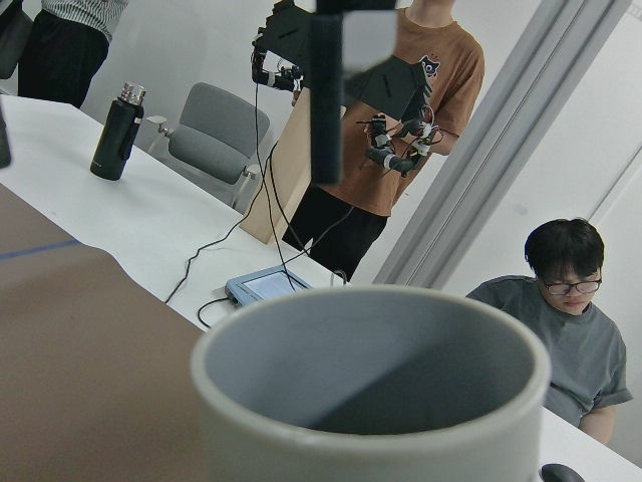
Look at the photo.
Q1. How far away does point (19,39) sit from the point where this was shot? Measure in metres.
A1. 2.044m

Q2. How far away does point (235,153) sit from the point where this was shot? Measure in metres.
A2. 2.416m

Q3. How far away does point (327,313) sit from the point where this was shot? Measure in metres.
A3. 0.149m

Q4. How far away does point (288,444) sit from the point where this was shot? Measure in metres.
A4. 0.087m

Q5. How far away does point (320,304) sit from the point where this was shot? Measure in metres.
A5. 0.148m

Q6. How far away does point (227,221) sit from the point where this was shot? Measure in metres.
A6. 1.224m

